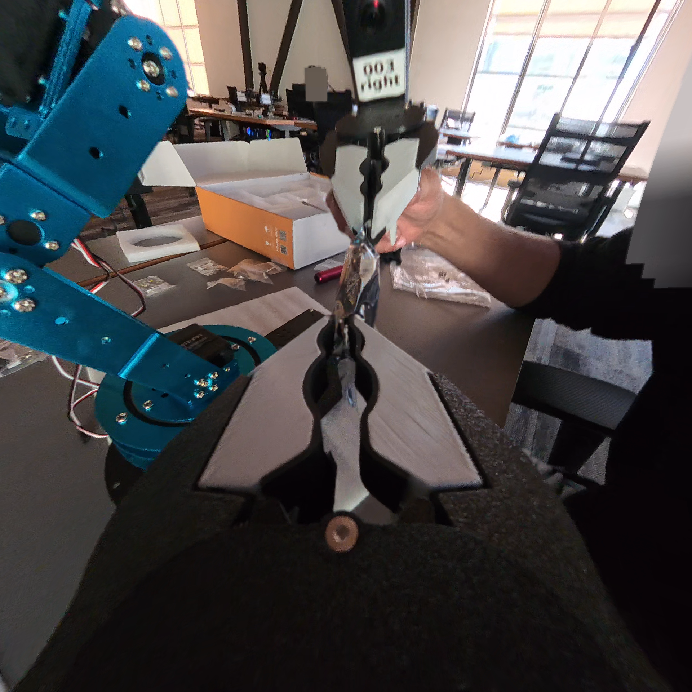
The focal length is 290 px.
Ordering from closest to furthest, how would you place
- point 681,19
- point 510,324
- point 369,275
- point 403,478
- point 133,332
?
point 403,478
point 133,332
point 369,275
point 510,324
point 681,19

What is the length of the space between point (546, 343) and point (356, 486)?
1.786m

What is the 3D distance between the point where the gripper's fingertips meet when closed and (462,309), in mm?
372

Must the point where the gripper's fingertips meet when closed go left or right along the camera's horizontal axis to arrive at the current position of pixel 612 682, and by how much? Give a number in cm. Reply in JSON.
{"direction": "right", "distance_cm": 3.4}

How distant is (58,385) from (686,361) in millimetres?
602

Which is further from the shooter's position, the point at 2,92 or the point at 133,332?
the point at 133,332

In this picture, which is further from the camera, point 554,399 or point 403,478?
point 554,399

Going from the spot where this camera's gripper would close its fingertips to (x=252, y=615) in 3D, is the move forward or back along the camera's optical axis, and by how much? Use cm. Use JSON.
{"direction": "back", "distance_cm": 11.0}

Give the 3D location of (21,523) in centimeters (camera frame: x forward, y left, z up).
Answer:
(20.3, 22.6, -12.4)

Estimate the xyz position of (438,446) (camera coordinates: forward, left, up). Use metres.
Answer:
(0.072, -0.023, -0.025)

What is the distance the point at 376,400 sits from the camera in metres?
0.091

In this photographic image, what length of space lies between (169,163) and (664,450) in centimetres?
88.2

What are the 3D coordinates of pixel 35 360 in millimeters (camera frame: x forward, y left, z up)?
(314, 336, -15)

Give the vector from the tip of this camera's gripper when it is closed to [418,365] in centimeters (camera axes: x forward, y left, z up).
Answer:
(-5.3, -2.5, -2.1)

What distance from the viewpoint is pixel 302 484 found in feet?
0.233

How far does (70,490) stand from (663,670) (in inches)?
16.90

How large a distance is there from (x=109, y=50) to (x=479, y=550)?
16.2cm

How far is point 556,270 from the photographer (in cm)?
38.5

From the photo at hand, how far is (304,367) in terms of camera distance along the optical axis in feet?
0.321

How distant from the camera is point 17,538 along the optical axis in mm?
196

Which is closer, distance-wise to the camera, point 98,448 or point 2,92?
point 2,92

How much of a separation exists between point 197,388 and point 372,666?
6.73 inches

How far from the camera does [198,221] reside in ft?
2.220

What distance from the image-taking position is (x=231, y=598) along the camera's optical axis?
4.4cm

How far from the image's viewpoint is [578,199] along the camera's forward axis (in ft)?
5.962

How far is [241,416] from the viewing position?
79mm

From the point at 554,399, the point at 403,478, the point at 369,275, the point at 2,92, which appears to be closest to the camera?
the point at 403,478
